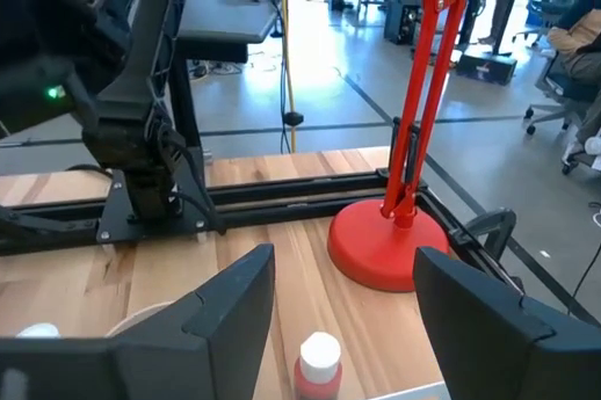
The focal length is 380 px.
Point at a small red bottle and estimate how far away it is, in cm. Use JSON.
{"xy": [317, 369], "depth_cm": 24.0}
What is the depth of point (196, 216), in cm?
46.6
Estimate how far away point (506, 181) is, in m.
2.30
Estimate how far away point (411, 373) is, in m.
0.34
